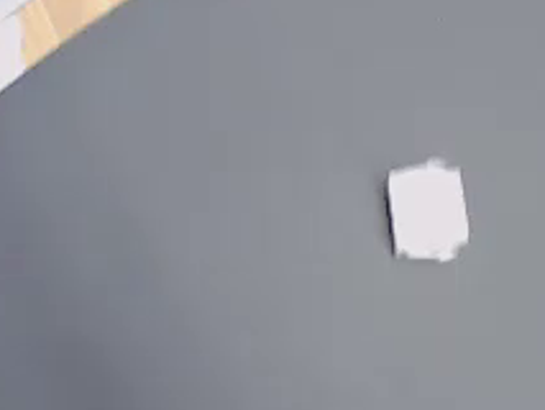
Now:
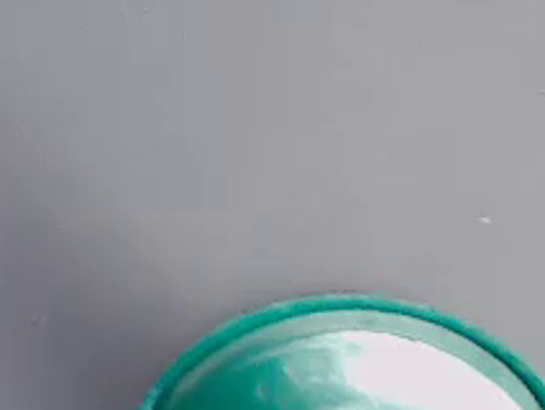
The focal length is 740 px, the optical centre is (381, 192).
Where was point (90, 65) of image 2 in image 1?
out of view
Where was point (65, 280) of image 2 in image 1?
out of view
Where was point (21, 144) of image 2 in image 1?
out of view
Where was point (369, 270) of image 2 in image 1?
out of view
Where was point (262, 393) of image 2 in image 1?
out of view
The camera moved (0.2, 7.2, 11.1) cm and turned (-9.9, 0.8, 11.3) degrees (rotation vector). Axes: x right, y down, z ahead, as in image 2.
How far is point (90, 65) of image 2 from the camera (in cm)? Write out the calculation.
In image 1: out of view, so can't triangulate
Depth ≈ 12.7 cm
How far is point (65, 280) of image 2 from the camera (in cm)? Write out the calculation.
In image 1: out of view, so can't triangulate
Depth ≈ 12.2 cm
